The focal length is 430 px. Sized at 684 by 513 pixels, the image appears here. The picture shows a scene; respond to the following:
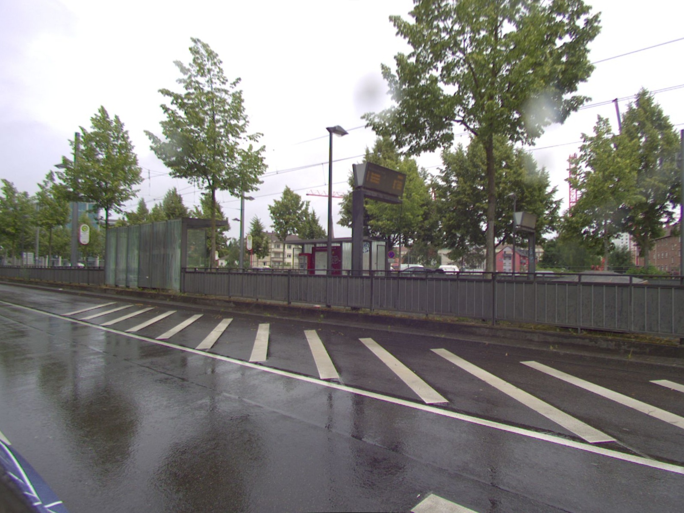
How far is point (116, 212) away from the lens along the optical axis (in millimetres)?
21805

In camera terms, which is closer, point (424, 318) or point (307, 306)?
point (424, 318)

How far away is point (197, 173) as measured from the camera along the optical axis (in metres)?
13.8

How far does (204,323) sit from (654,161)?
83.4ft

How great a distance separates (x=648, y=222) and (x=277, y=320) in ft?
83.8

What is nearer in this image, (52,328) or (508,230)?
(52,328)

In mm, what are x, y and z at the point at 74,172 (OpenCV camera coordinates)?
(-12939, -3954, 21081)

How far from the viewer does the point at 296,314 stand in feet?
36.1

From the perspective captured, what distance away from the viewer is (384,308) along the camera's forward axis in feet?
30.4

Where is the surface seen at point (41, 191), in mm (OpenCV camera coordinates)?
(-19363, -4080, 28218)

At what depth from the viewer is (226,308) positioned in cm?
1312

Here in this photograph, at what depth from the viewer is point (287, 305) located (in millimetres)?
11505

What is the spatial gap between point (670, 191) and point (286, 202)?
23042 mm

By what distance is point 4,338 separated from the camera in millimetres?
9133

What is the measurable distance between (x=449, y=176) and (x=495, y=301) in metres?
26.4

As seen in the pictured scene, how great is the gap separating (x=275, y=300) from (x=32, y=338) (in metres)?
5.35

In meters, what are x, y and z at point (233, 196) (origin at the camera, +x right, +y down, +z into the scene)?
(-3.95, -2.11, 15.67)

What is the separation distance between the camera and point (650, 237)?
27763 mm

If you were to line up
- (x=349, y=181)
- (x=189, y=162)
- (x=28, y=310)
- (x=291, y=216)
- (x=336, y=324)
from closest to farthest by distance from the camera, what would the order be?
1. (x=336, y=324)
2. (x=189, y=162)
3. (x=28, y=310)
4. (x=291, y=216)
5. (x=349, y=181)

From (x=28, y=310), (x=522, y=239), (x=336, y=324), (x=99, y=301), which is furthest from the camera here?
(x=522, y=239)

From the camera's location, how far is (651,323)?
237 inches

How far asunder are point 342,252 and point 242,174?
13352 mm

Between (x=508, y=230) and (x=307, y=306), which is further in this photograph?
(x=508, y=230)
